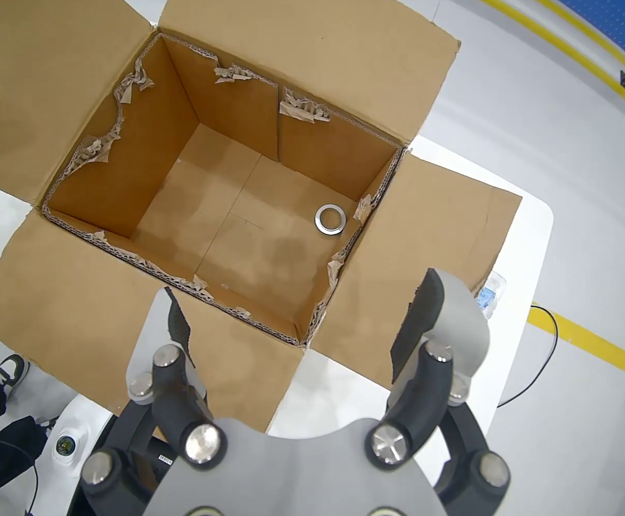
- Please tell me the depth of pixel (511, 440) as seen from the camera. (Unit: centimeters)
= 100.1
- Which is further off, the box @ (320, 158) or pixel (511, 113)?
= pixel (511, 113)
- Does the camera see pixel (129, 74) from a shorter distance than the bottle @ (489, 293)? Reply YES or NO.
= YES
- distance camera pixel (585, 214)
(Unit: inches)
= 48.2
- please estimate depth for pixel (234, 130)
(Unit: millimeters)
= 388
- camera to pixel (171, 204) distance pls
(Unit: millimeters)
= 395
